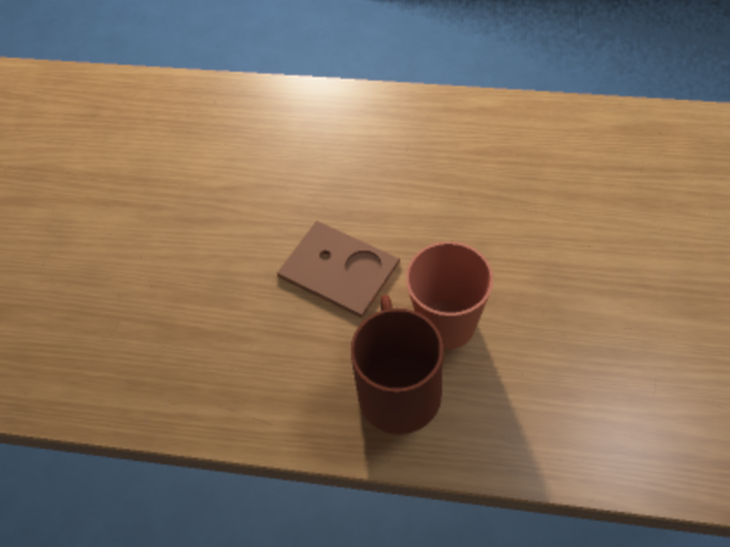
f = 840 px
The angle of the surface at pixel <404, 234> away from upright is 90 deg.
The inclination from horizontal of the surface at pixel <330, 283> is 0 deg.
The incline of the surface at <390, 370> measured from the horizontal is 1 deg.
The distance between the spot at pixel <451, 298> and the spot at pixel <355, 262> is 4.8in.
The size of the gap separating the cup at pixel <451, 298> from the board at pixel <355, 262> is 2.1in.
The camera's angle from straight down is 33 deg.
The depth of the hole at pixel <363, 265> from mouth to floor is 0.2in.
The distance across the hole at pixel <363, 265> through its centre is 1.7in.
